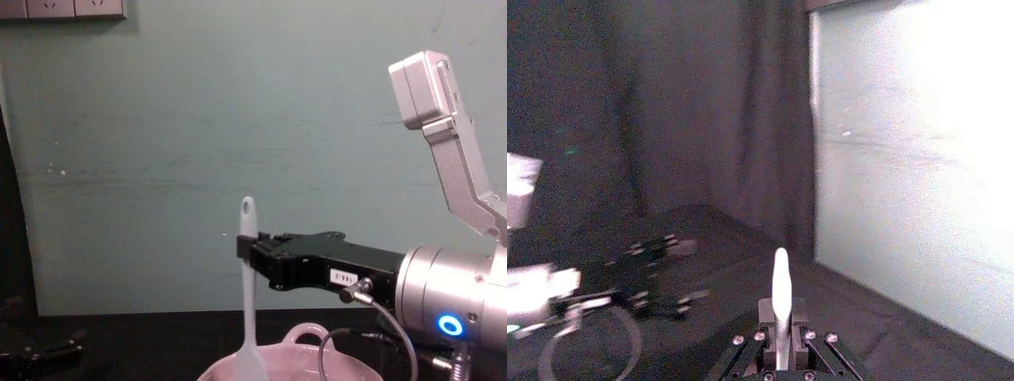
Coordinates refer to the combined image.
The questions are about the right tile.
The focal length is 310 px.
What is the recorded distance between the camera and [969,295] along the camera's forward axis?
26.08 inches

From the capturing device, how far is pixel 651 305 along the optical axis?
1.033 ft

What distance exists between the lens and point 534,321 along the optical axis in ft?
0.971

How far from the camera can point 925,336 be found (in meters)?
0.386

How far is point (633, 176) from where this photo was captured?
2.519ft

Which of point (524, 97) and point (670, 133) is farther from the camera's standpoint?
point (670, 133)

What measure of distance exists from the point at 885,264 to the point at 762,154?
436mm

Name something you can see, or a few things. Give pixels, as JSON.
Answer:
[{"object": "handle", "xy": [780, 278]}]

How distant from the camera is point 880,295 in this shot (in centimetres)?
46.5

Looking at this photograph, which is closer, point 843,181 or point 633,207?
point 633,207

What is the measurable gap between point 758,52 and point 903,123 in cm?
39.1

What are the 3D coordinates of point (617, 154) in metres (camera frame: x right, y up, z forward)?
(-0.335, 0.086, 0.731)

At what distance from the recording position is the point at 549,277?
12.19 inches

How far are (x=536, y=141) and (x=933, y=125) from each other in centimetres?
82.0

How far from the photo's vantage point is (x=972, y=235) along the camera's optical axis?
630 millimetres

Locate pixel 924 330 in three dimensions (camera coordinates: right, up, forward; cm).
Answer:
(21.1, -17.8, 39.5)

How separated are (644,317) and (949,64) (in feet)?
2.181

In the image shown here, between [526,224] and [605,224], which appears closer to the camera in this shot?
[526,224]
